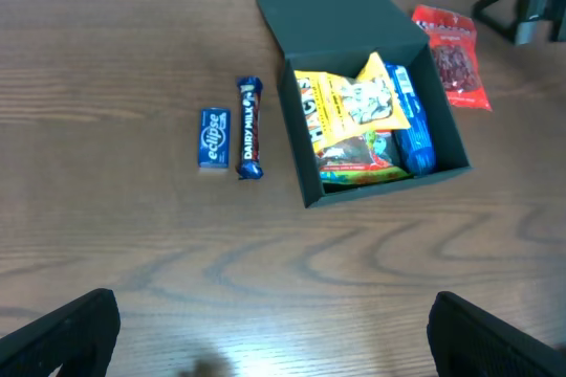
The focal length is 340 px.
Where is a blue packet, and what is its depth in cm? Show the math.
Pixel: (216, 116)
Opposite edges: (213, 168), (215, 108)
Size in pixels = √((215 - 213)² + (168 - 108)²) = 60 px
Physical size ≈ 8.1 cm
Distance = focal length × physical size / size in pixels = 340 × 8.1 / 60 = 45.9 cm
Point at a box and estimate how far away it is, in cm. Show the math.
Pixel: (329, 31)
Opposite edges: (282, 105), (437, 71)
Size in pixels = √((437 - 282)² + (105 - 71)²) = 159 px
Physical size ≈ 21.1 cm
Distance = focal length × physical size / size in pixels = 340 × 21.1 / 159 = 45.1 cm
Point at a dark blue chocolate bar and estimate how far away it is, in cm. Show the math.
Pixel: (251, 87)
Opposite edges: (249, 76), (249, 178)
Size in pixels = 178 - 76 = 102 px
Physical size ≈ 14.2 cm
Distance = focal length × physical size / size in pixels = 340 × 14.2 / 102 = 47.3 cm
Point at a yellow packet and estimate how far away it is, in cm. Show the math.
Pixel: (350, 106)
Opposite edges: (304, 112), (393, 88)
Size in pixels = √((393 - 304)² + (112 - 88)²) = 92 px
Physical size ≈ 12.5 cm
Distance = focal length × physical size / size in pixels = 340 × 12.5 / 92 = 46.2 cm
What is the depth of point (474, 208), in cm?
49.2
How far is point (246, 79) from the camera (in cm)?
46.9
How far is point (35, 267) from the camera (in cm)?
40.8
